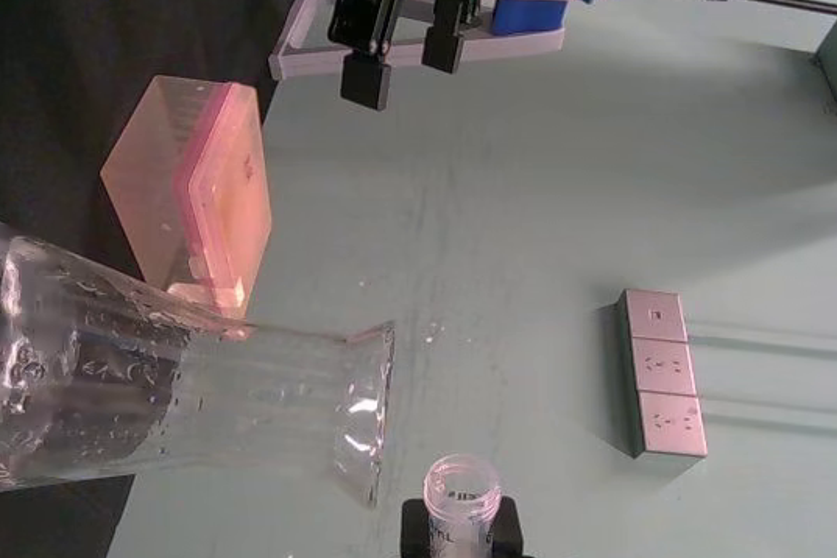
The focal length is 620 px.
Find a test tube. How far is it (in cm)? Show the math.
Location: (462, 494)
Endpoints: (430, 547), (491, 547)
Size in pixels = 491 − 430 = 61 px
Physical size ≈ 1.5 cm
Distance from the camera = focal length × physical size / size in pixels = 620 × 1.5 / 61 = 15.2 cm
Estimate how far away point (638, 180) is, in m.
1.088
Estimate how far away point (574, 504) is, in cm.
76.6
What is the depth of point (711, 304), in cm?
95.8
